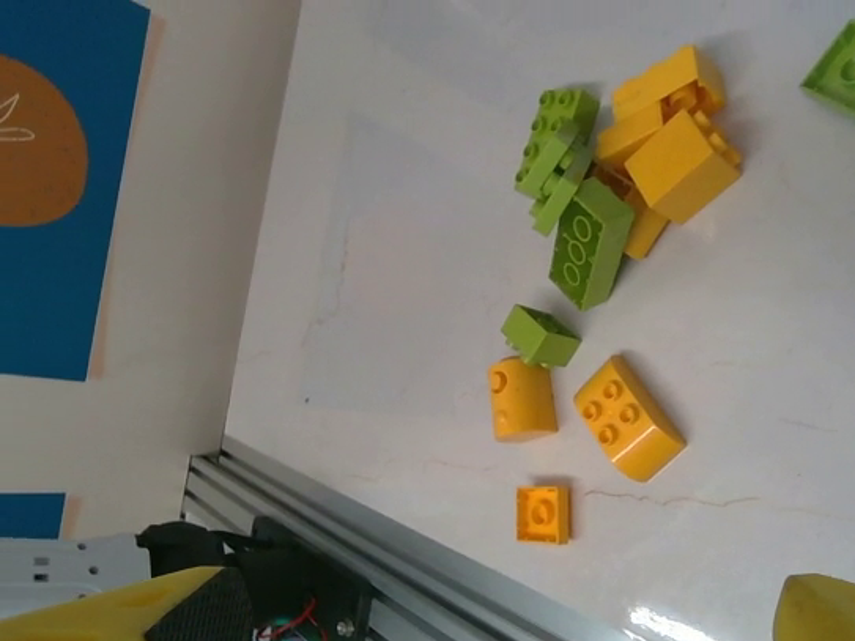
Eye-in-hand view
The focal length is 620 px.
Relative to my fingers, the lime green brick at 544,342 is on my right.
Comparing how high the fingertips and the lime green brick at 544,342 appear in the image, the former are lower.
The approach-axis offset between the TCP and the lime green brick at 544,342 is 10 inches.
